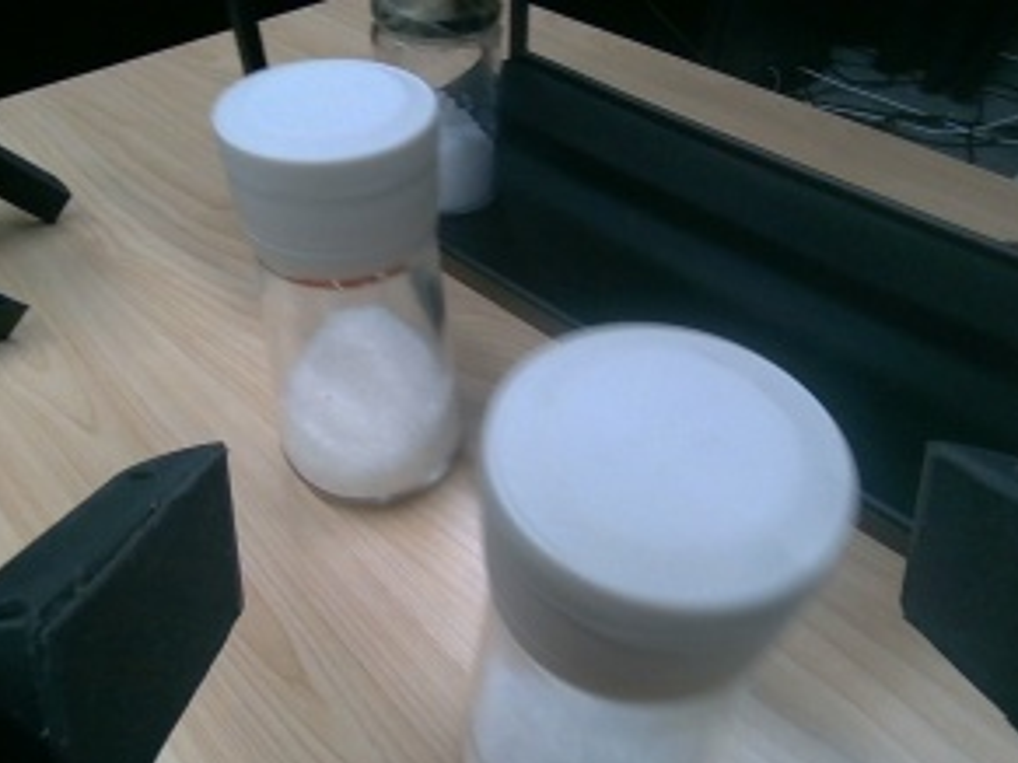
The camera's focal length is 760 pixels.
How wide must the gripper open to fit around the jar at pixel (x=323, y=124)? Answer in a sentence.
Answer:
The breadth of the jar at pixel (x=323, y=124) is about 5.2 cm.
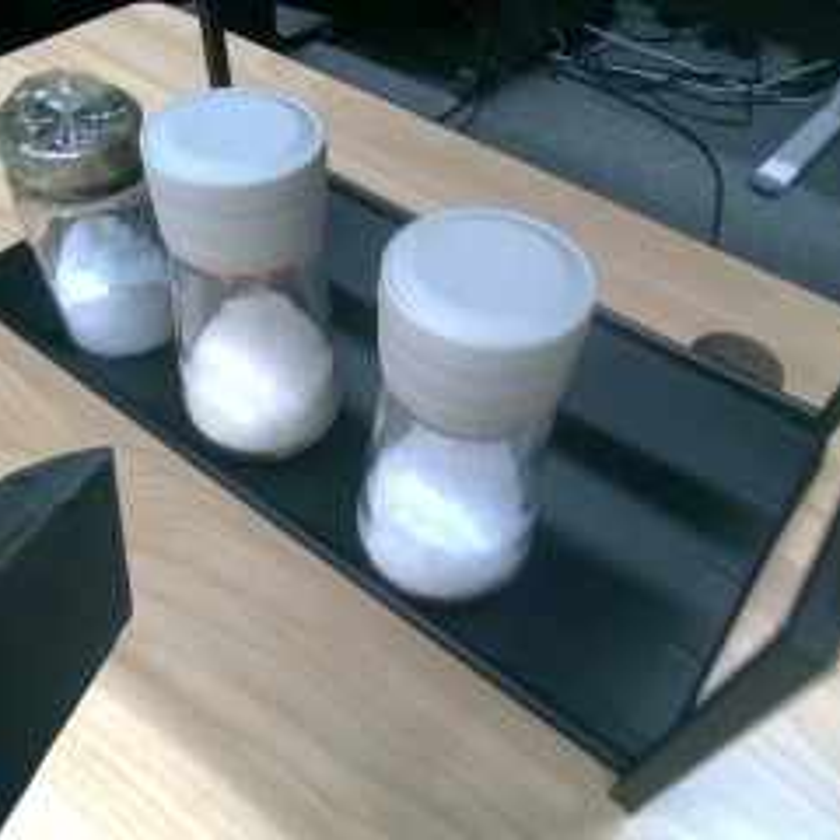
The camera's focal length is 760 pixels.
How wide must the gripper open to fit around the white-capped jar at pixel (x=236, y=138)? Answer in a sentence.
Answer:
The breadth of the white-capped jar at pixel (x=236, y=138) is about 4.9 cm.
